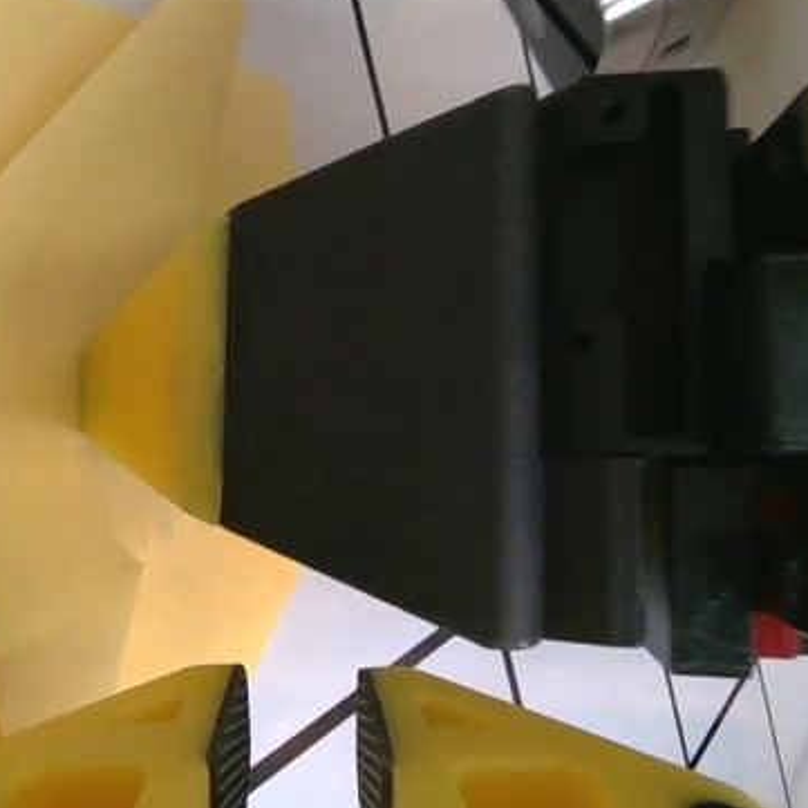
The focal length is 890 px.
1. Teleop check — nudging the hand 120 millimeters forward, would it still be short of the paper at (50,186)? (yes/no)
no
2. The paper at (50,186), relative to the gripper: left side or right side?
left
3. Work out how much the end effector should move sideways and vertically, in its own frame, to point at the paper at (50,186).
41 millimeters to the left / 37 millimeters up
